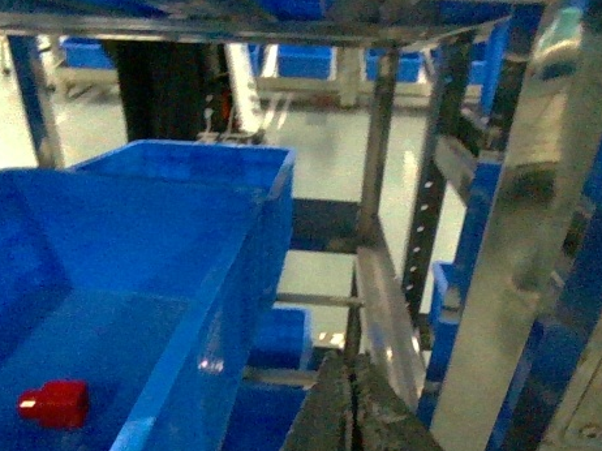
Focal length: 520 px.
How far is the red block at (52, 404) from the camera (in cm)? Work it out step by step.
True size ~ 4.4 cm
Endpoints: (52, 381), (52, 429)
Size in the image = 429 - 381 = 48 px
Distance from the camera = focal length * true size / size in the image = 520 * 4.4 / 48 = 47.7 cm
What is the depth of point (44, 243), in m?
0.668
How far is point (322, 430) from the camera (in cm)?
7.7
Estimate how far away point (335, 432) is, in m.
0.077
